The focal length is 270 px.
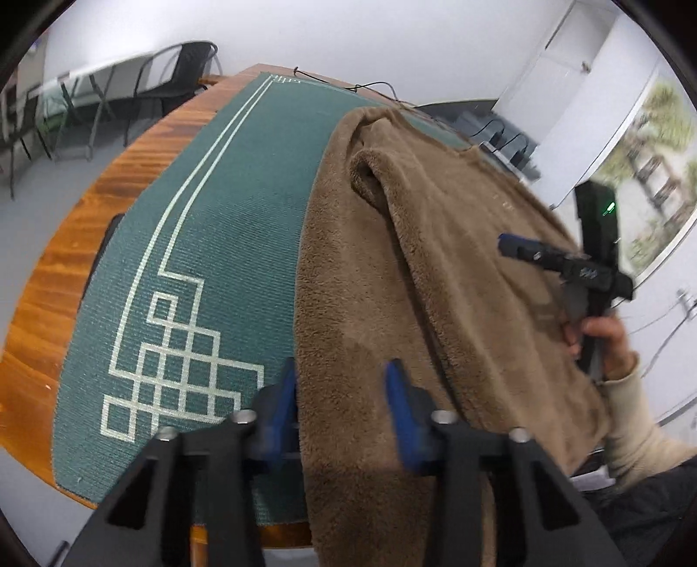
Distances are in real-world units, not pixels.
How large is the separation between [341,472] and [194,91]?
2095 millimetres

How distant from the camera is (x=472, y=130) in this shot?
68.70 inches

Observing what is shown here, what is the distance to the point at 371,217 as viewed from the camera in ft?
0.642

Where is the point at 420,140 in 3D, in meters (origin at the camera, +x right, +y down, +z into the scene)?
(0.134, -0.271, 0.395)

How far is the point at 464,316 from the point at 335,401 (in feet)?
0.293

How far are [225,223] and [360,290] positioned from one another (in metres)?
0.096

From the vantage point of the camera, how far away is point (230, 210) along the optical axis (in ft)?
0.537

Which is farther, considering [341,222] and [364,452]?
[341,222]

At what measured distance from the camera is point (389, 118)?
0.379 m

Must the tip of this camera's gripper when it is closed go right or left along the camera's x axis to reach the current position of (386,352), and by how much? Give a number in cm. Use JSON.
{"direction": "right", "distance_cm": 2.2}

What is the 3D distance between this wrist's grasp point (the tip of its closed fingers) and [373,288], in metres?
0.051

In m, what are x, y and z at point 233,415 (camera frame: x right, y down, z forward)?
(-0.036, 0.039, 0.076)

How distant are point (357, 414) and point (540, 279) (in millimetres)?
292

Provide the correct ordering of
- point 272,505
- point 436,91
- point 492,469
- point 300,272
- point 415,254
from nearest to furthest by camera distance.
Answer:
point 492,469 → point 272,505 → point 300,272 → point 415,254 → point 436,91

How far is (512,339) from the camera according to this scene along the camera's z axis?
16.3 centimetres

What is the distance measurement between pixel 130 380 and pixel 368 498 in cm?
11.2

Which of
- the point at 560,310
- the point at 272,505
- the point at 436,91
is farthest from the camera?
the point at 436,91

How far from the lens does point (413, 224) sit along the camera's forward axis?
0.170 meters

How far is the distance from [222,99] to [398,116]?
0.982 feet

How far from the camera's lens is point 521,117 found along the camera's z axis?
1469mm

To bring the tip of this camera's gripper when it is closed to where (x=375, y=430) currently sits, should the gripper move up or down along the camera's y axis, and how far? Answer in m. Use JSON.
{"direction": "down", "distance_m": 0.021}

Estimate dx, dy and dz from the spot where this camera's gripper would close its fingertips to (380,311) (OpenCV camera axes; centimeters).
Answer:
(2.1, -2.7, 1.8)

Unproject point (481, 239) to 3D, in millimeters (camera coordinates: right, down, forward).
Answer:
(151, -63, 260)

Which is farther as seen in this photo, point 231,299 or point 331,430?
point 231,299

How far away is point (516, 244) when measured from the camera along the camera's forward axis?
203 millimetres

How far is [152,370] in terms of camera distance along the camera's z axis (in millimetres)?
93

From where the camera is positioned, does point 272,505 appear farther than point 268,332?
No
